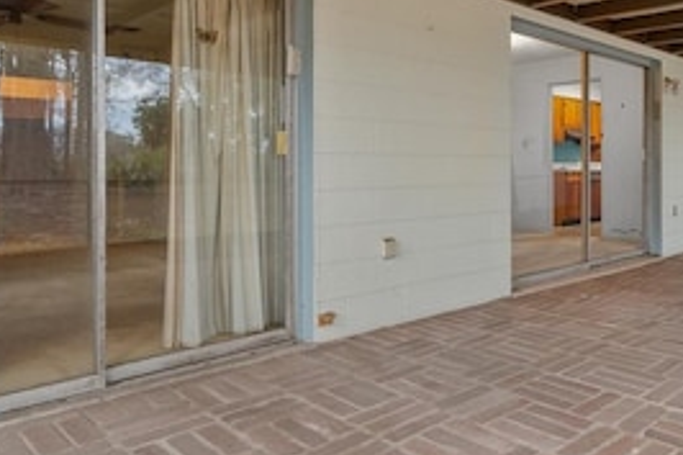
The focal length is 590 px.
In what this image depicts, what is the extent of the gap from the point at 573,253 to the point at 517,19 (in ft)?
9.19

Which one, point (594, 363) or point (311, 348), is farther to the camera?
point (311, 348)

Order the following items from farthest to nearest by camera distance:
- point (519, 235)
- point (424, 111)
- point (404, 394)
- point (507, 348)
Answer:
point (519, 235), point (424, 111), point (507, 348), point (404, 394)

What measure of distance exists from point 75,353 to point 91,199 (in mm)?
724

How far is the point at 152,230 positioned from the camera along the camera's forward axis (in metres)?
3.30

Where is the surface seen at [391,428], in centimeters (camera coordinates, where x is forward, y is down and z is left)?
(240, 77, -24)

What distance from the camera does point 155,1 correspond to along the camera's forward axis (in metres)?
3.22

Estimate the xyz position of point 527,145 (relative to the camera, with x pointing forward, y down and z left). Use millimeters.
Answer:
(8167, -1204, -2762)

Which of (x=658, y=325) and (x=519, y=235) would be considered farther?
(x=519, y=235)

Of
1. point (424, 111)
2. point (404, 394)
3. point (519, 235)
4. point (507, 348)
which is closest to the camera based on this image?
point (404, 394)

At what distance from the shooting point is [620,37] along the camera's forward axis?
17.5 feet

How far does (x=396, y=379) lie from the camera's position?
2.93m

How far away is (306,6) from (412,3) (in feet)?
2.54

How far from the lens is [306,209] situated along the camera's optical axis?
140 inches

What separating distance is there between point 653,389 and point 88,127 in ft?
9.26

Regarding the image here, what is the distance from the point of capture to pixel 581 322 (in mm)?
3627

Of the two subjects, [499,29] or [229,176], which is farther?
[499,29]

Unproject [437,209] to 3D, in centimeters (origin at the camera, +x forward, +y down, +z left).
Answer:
(406, -13, -71)

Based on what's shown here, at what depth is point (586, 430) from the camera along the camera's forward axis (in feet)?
7.12

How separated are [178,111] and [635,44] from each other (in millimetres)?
4535

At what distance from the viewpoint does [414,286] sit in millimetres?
3987

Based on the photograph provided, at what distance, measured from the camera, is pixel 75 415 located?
2876 millimetres

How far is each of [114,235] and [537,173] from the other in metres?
6.34
